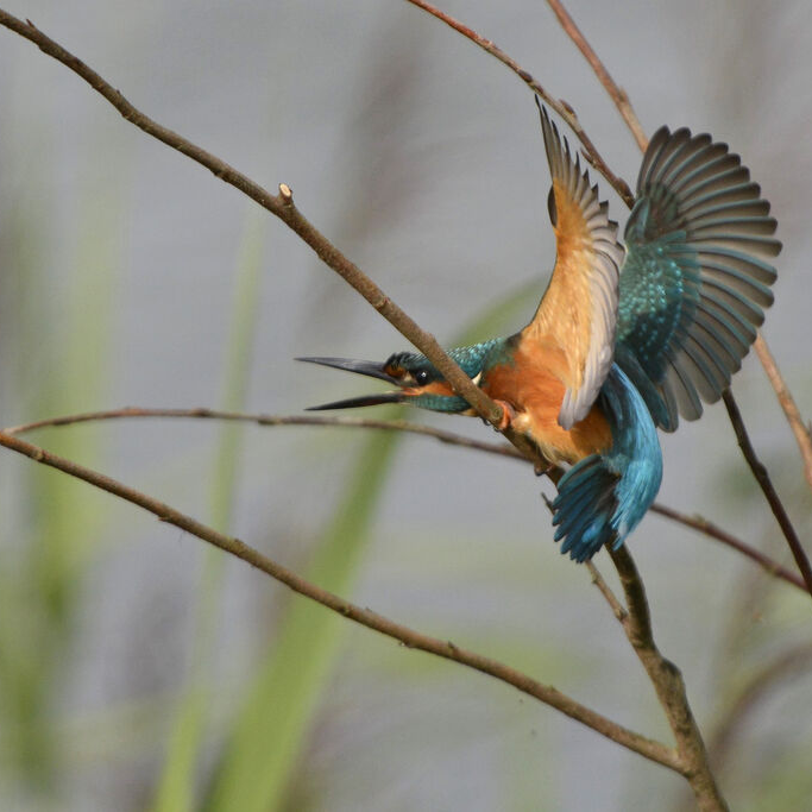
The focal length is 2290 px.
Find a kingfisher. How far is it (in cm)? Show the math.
Position in the image: (618, 331)
Endpoints: (534, 444), (738, 158)
Apparent size = √((738 - 534)² + (444 - 158)²) = 351 px
Physical size ≈ 13.5 cm
Distance = focal length · physical size / apparent size = 2290 · 13.5 / 351 = 88.1 cm
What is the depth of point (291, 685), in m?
0.904
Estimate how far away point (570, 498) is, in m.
0.845
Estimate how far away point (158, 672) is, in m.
1.181
